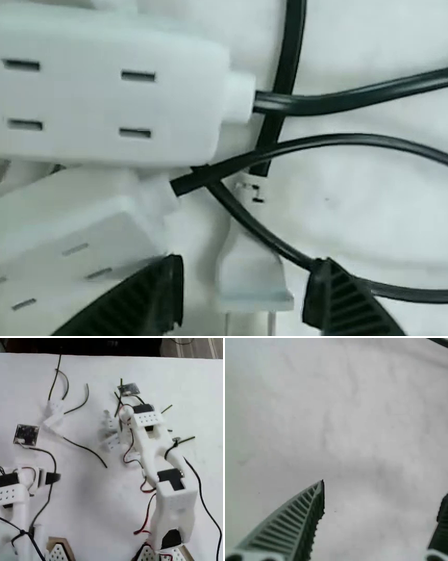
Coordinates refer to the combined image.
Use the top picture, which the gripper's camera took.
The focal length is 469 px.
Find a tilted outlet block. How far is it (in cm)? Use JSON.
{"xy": [59, 231], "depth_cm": 10.7}
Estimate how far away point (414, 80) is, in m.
0.119
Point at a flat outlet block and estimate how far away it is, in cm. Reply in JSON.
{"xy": [105, 89], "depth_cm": 9.4}
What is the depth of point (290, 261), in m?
0.140
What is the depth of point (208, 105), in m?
0.098
